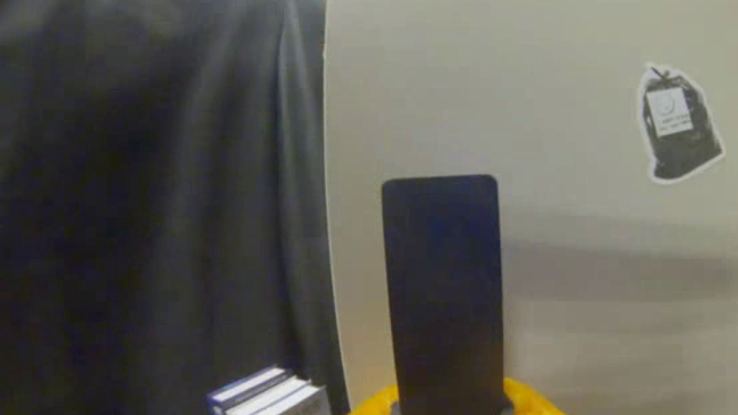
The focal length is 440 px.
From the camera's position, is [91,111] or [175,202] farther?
[175,202]

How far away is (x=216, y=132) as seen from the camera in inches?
33.63

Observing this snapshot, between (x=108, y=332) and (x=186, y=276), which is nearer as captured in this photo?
(x=108, y=332)

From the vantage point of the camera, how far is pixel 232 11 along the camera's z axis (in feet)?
2.85

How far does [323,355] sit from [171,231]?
430 millimetres

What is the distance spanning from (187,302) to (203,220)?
18.2cm

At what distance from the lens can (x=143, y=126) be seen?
71.9 cm

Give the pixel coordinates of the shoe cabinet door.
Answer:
(609, 144)

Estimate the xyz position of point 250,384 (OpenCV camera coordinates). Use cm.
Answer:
(-19.3, 30.4, 60.1)

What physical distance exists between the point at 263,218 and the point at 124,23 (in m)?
0.55

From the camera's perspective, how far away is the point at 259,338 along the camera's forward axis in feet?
2.89

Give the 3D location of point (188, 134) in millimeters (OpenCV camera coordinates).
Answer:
(-361, -160, 803)

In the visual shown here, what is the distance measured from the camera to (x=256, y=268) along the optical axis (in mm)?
904

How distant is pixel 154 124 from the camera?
0.74 m

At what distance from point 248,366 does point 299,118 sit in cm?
61.4

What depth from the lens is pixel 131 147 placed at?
70.2 centimetres

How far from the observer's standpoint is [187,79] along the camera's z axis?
31.23 inches
